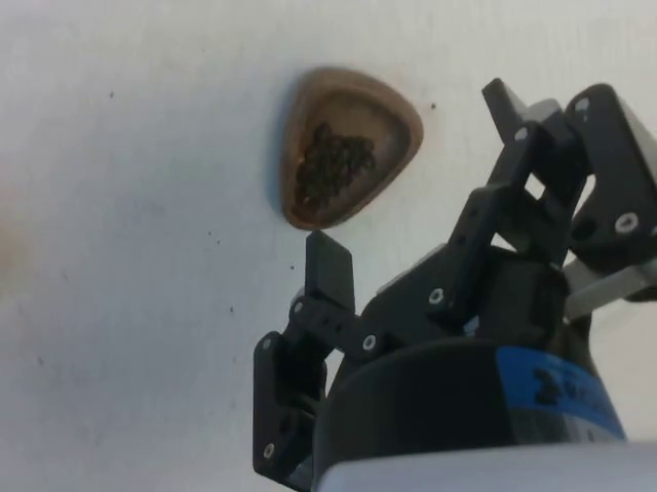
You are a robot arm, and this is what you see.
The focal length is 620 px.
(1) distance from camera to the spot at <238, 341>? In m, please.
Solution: Around 0.431 m.
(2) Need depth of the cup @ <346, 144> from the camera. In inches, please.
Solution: Roughly 14.0 in.
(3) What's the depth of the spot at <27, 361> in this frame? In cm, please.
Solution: The depth is 41.1 cm.
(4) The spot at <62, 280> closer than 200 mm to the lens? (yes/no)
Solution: no
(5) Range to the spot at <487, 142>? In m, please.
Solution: Depth: 0.376 m.
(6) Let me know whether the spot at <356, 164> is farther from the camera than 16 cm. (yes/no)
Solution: yes
